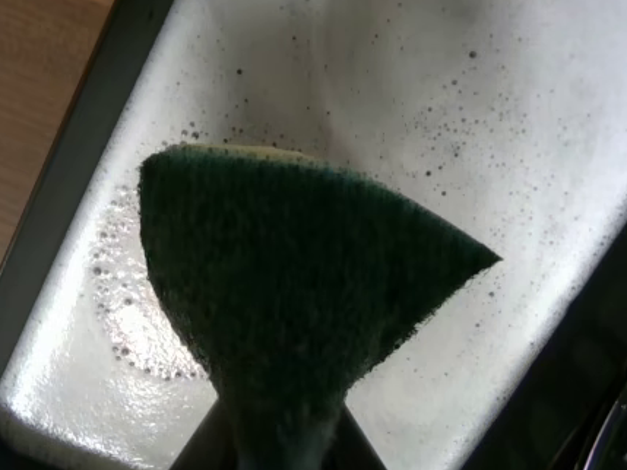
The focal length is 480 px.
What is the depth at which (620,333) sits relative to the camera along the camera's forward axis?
0.166 meters

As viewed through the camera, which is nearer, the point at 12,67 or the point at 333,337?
the point at 333,337

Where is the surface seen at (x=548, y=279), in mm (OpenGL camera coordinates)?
(89, -17, -186)

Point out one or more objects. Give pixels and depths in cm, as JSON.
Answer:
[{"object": "green sponge", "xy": [304, 273], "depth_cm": 6.8}]

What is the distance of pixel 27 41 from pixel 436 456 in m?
0.219

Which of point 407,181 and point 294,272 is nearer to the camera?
point 294,272

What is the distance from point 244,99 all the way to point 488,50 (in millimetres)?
85

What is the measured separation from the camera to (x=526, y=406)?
18.4cm

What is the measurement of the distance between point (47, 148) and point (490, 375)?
0.188 metres

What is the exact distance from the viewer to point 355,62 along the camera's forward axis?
164 millimetres

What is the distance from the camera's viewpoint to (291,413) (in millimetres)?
67

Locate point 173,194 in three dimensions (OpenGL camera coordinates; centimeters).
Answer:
(-2.1, 0.6, -7.1)

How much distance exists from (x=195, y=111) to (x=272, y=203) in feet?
0.343

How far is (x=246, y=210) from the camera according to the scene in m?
0.068

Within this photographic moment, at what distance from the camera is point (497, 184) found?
17.7 centimetres

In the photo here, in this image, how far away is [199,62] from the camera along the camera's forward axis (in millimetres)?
157

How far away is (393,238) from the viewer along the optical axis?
7.2 cm

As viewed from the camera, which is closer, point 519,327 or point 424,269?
point 424,269
